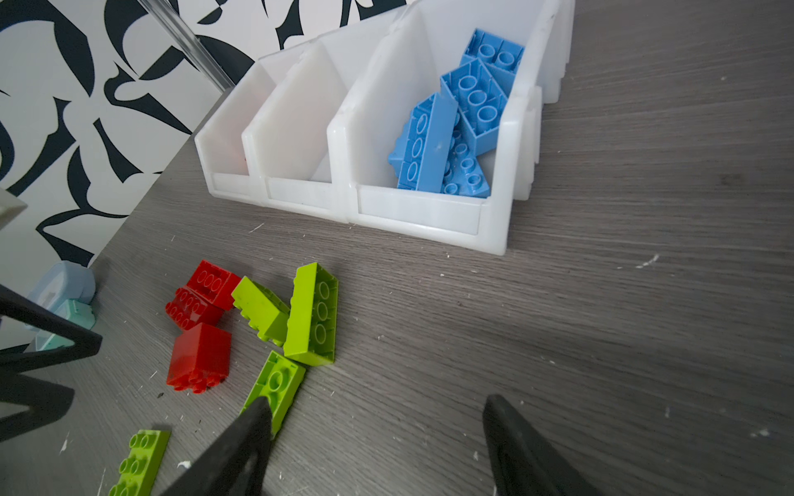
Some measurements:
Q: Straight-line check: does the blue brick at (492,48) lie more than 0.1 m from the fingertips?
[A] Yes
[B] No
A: A
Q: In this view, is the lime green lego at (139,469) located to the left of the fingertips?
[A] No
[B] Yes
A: B
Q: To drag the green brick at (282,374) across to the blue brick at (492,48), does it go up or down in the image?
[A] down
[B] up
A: B
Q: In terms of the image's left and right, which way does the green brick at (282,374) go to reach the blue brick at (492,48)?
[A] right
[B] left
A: A
